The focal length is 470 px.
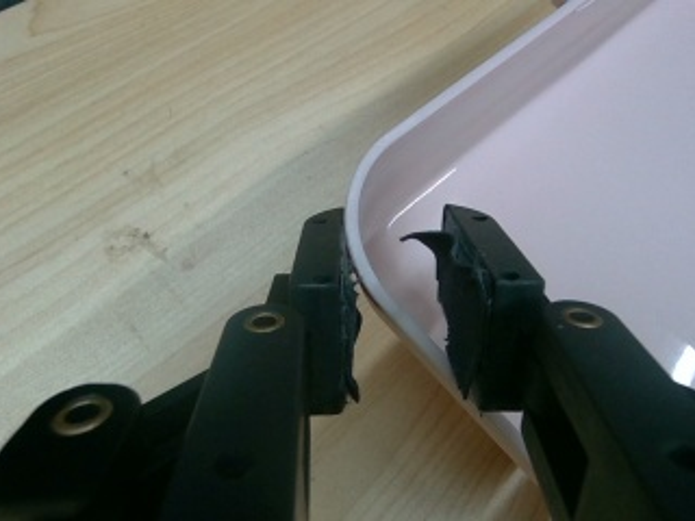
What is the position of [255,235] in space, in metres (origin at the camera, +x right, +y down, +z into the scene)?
(-0.040, -0.011, 0.207)

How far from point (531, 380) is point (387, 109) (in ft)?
0.603

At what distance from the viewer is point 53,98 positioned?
213mm

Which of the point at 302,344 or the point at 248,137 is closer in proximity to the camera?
the point at 302,344

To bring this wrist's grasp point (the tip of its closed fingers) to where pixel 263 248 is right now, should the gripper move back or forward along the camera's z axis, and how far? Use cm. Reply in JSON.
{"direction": "forward", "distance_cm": 9.8}

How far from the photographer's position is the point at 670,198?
193 millimetres

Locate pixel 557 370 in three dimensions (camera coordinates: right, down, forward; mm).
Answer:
(32, 17, 70)

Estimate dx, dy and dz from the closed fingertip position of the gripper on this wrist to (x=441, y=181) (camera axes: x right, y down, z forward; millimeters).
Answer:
(26, -25, 67)

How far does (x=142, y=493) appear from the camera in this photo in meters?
0.062

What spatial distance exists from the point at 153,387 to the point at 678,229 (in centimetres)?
22.1

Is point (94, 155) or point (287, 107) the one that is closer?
point (94, 155)

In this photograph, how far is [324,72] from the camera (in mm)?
239

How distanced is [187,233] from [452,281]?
135 millimetres

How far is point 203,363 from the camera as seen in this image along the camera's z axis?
0.615ft

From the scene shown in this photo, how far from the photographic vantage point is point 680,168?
0.651ft

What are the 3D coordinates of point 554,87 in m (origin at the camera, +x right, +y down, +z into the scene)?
(0.088, -0.073, 0.195)

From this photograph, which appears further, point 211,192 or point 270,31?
point 270,31

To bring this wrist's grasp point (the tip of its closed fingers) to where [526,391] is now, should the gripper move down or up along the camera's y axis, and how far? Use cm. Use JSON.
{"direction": "down", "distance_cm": 2.9}

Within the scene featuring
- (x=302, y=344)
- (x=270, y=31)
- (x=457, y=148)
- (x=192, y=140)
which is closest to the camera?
(x=302, y=344)

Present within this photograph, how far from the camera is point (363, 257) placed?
4.22 inches

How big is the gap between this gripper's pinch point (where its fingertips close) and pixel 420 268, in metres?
0.062

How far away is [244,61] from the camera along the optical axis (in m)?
0.234

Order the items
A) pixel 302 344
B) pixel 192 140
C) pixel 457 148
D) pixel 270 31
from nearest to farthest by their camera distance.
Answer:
1. pixel 302 344
2. pixel 457 148
3. pixel 192 140
4. pixel 270 31

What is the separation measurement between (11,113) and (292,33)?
133 millimetres

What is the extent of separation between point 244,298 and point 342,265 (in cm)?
11.4

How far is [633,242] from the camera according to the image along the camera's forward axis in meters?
0.185
